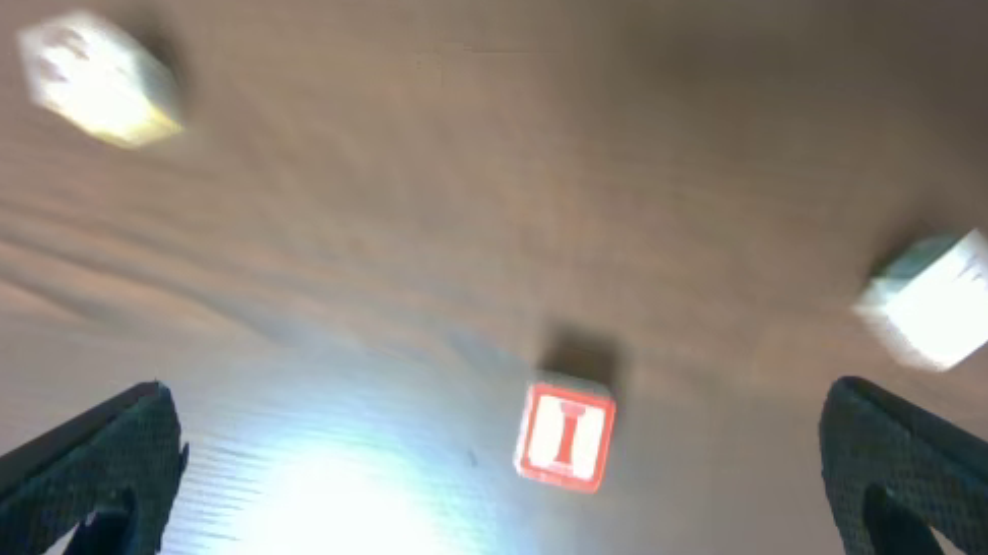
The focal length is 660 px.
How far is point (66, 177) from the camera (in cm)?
30.3
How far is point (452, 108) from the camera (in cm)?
29.5
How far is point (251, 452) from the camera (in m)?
0.279
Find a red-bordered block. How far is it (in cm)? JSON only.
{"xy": [562, 456], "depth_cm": 24.1}
